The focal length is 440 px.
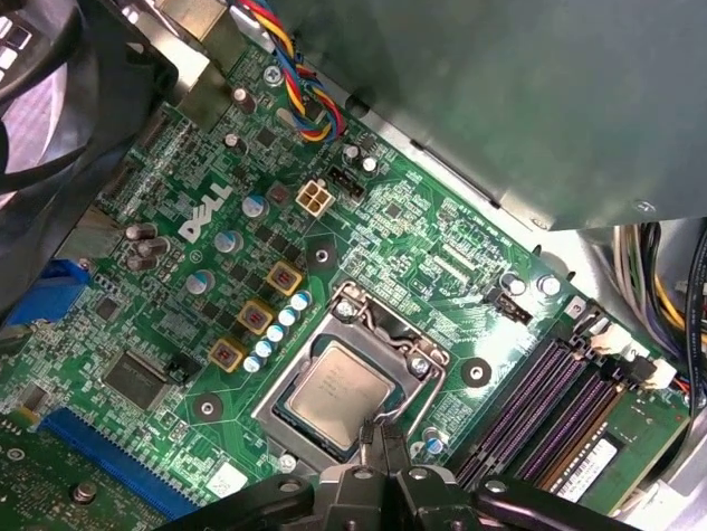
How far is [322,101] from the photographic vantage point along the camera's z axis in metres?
0.144

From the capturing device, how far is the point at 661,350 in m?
0.169

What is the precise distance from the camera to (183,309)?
0.174 meters

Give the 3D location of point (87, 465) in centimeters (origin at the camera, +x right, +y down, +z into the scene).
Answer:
(-9.8, 7.4, 16.1)

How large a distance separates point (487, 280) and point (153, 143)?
14.0cm

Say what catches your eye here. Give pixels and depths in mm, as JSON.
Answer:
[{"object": "cpu", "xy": [334, 394], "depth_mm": 168}, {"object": "motherboard", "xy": [445, 254], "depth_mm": 172}]

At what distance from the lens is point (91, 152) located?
116 millimetres

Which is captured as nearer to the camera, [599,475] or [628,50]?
[628,50]

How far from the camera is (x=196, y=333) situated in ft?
0.570

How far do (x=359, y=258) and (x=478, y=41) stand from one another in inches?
3.75

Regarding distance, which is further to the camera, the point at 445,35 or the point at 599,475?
the point at 599,475

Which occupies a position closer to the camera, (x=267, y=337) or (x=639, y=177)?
(x=639, y=177)

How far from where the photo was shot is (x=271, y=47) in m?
0.178

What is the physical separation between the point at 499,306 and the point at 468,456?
0.059m

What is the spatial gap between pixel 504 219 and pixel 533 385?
0.066 metres

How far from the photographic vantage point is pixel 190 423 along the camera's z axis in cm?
17.5

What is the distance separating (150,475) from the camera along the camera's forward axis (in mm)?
173

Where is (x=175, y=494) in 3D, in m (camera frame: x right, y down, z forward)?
(-0.071, 0.091, 0.173)
